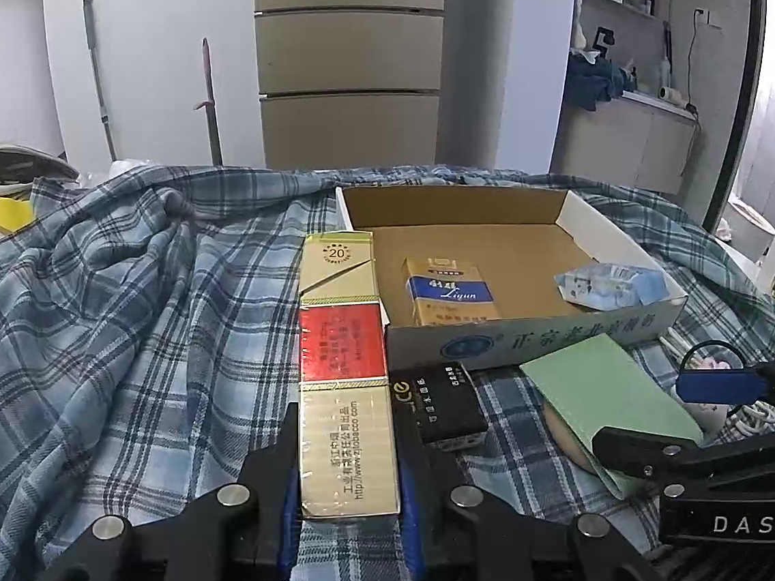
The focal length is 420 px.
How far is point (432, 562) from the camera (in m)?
0.06
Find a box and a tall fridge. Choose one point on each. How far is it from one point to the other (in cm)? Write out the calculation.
Box: pixel (347, 436), depth ≈ 9.4 cm
Tall fridge: pixel (374, 76), depth ≈ 105.2 cm
Gap across the image ≈ 68.4 cm
Depth gap = 105.2 - 9.4 = 95.8 cm
Straight-line distance = √(gap across the image² + depth gap²) = √(68.4² + 95.8²) = 117.7 cm
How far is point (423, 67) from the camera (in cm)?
104.9
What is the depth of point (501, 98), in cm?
121.4
